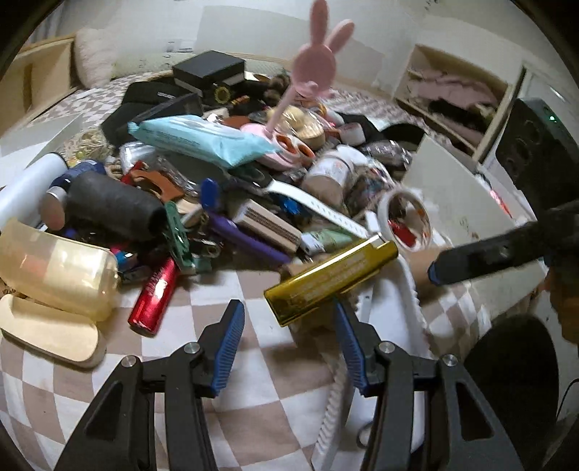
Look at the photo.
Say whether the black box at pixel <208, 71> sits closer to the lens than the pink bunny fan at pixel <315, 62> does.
No
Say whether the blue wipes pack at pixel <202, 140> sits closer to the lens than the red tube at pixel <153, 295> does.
No
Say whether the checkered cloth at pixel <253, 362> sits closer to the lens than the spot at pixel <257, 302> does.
Yes
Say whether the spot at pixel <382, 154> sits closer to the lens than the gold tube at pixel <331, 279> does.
No
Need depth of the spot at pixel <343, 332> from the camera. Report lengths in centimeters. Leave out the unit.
9.6
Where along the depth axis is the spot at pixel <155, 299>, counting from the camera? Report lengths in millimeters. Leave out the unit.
129
